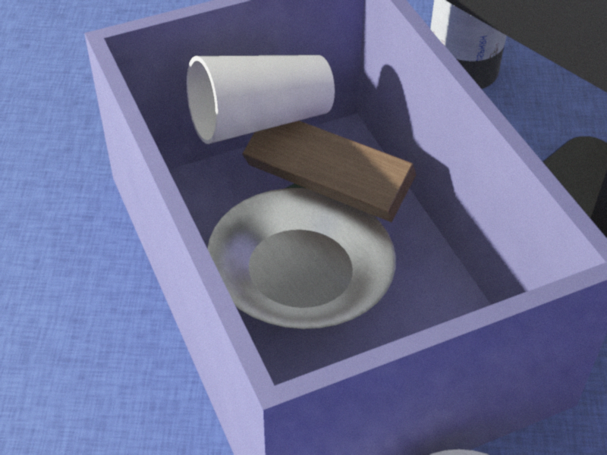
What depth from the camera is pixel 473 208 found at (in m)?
0.809

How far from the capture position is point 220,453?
0.744 meters

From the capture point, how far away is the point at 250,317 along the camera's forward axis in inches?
32.38

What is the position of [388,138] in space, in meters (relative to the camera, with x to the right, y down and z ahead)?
(0.080, -0.084, 0.930)

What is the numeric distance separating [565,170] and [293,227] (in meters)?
0.275

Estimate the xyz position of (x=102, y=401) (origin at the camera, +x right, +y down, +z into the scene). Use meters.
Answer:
(-0.157, 0.136, 0.772)

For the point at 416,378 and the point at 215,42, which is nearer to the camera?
the point at 416,378

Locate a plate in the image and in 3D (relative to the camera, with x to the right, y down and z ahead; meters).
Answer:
(302, 258), at (-0.001, 0.026, 0.814)

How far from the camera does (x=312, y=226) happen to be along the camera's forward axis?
83.8 cm

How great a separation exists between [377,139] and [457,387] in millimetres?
354

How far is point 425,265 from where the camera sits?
2.823ft

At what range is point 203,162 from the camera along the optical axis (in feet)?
3.085

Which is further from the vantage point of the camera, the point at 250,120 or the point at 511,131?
the point at 250,120

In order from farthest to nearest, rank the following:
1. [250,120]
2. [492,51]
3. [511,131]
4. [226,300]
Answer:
1. [492,51]
2. [250,120]
3. [511,131]
4. [226,300]

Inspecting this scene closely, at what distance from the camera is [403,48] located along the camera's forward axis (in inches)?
33.02

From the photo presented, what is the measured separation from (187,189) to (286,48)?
0.159m

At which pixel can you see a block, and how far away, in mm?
(332,167), 824 mm

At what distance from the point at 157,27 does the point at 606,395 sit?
1.528ft

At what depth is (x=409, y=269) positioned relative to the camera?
857 millimetres
